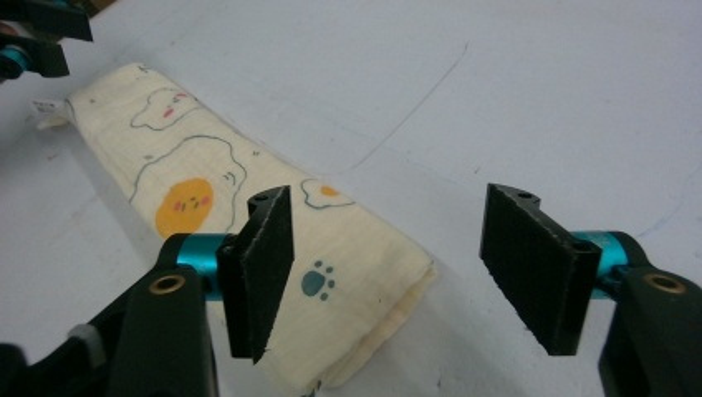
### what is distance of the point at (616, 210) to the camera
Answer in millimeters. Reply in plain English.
The point at (616, 210) appears at a camera distance of 150 mm.

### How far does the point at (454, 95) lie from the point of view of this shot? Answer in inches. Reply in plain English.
The range from the camera to the point at (454, 95) is 8.3 in.

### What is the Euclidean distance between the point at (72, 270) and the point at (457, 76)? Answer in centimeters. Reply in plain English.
The actual distance between the point at (72, 270) and the point at (457, 76) is close to 26.5 cm.

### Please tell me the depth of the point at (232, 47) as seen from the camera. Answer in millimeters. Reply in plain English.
The camera is separated from the point at (232, 47) by 316 mm.

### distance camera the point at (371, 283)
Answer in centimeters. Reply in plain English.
The point at (371, 283) is at a depth of 13.2 cm.

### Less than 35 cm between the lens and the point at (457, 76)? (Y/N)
Y

